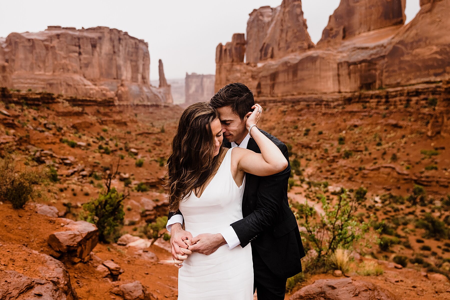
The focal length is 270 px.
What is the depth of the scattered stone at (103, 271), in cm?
470.7
